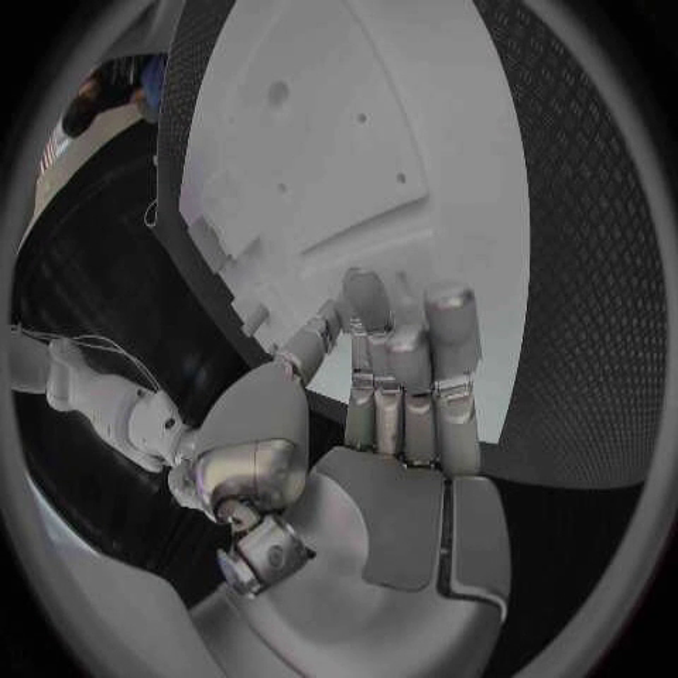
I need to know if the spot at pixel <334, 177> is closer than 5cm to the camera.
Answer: No
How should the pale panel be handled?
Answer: Grip it gently but firmly by an edge, and avoid bending or scratching its surface.
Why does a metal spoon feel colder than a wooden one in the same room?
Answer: Metal conducts heat away from your hand faster than wood does.
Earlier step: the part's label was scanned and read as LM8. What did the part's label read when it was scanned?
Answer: LM8
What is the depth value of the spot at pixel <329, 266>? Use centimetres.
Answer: 14.2
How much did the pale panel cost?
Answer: I can't tell from the photo.
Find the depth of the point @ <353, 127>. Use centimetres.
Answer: 7.2
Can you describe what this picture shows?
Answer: A fisheye view shows a grey robotic hand with jointed fingers reaching toward a large pale panel with a few dark round spots, with dark textured surfaces around it.
